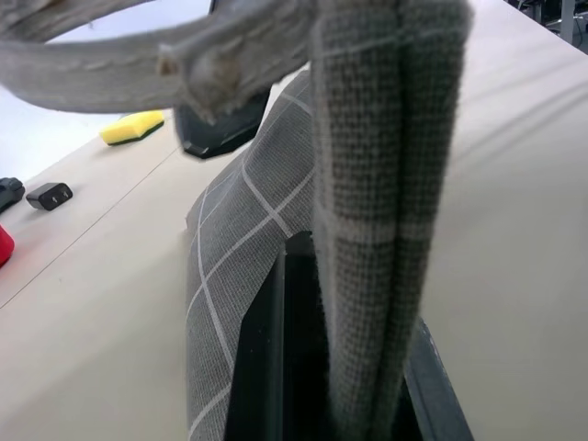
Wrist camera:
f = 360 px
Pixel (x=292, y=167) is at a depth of 4.7 inches.
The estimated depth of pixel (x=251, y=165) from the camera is 5.3 inches.
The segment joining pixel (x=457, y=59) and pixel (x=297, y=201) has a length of 2.6 inches.
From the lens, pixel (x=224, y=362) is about 3.9 inches away.
